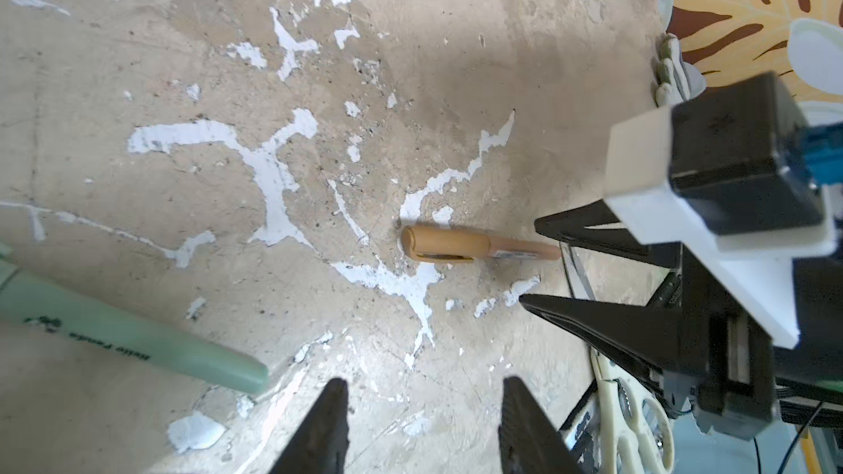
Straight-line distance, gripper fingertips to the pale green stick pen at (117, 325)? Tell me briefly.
The pale green stick pen at (117, 325) is 9.7 centimeters away.
